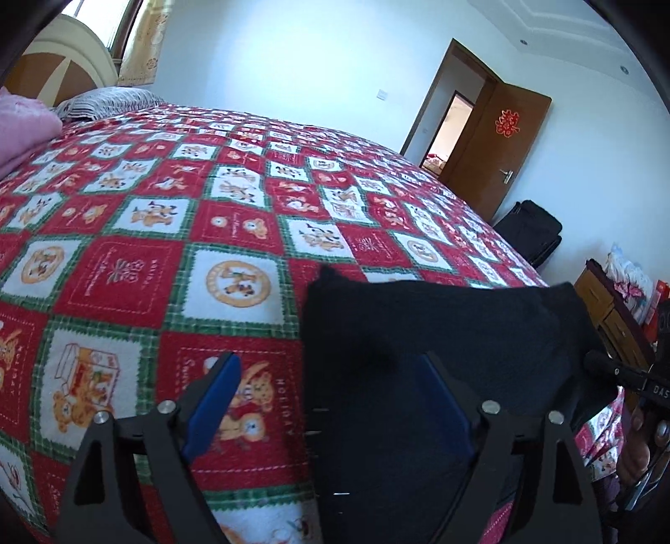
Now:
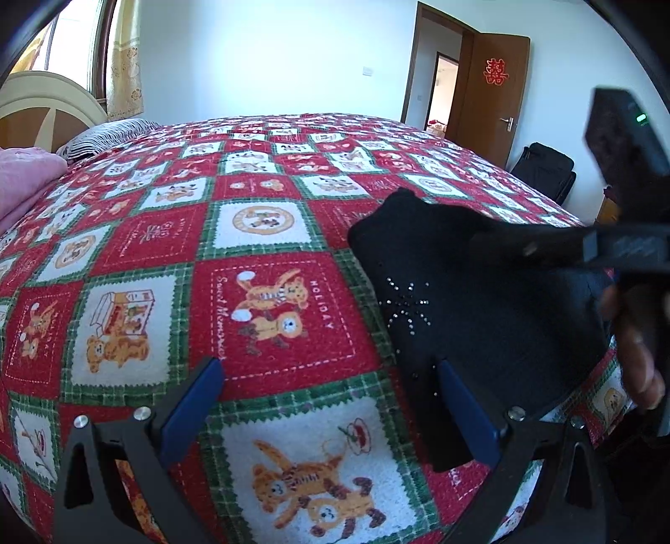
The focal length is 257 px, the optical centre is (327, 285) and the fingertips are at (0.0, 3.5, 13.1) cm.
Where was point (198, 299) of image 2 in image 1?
[164, 381]
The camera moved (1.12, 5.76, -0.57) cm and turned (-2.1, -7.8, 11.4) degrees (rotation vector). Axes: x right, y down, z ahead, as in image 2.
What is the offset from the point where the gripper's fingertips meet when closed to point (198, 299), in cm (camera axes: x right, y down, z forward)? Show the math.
In image 1: (164, 381)
Lens distortion: too large to triangulate
Depth: about 13.6 cm
Right of the camera: about -7.5 cm
Down from the camera: about 0.8 cm
From the fingertips = (right, down, depth) - fingertips = (-7.5, 0.8, 13.6) - (0.0, 3.5, 13.1) = (-7.5, -2.7, 0.5) cm
If I closed now, would that point be between the fingertips? no
